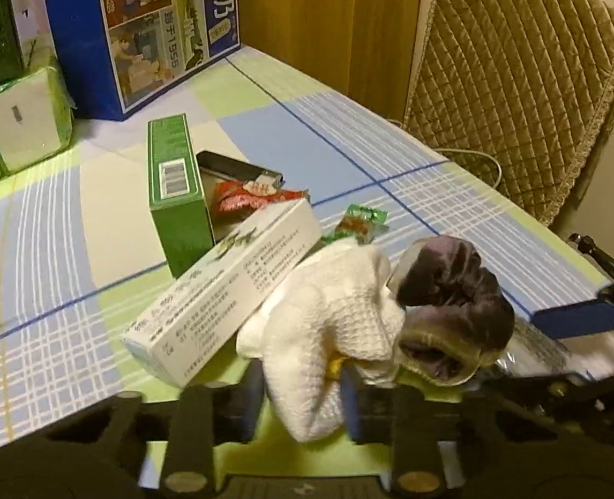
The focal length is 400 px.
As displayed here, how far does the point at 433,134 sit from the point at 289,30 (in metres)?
0.380

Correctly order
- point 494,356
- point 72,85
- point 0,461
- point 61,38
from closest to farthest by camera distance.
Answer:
point 0,461, point 494,356, point 61,38, point 72,85

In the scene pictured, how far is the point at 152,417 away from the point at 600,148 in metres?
0.799

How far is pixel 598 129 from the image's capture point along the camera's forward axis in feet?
1.661

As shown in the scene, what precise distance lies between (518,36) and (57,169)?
738mm

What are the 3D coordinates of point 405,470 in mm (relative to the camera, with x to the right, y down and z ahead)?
(18, 39, 61)

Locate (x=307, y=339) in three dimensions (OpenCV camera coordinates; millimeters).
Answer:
(0, 32, 140)

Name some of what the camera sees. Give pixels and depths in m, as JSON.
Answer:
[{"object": "white sock", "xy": [330, 306], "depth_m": 0.149}]

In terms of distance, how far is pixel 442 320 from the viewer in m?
0.145

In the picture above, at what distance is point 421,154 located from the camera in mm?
350

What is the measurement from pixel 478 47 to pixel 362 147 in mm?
506

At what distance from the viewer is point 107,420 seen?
78mm

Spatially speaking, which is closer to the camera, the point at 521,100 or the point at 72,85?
the point at 72,85

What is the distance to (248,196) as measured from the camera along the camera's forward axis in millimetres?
269

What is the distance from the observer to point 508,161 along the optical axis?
684mm

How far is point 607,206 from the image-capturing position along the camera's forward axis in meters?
0.611

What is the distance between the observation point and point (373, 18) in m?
0.747

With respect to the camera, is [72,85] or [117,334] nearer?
[117,334]
